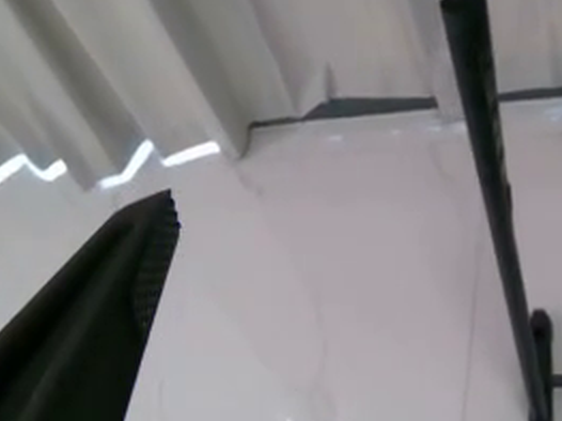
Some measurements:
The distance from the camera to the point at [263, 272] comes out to 145 cm.
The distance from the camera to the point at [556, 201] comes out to 131 cm.
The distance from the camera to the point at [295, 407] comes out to 121 cm.
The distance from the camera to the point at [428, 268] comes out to 131 cm.
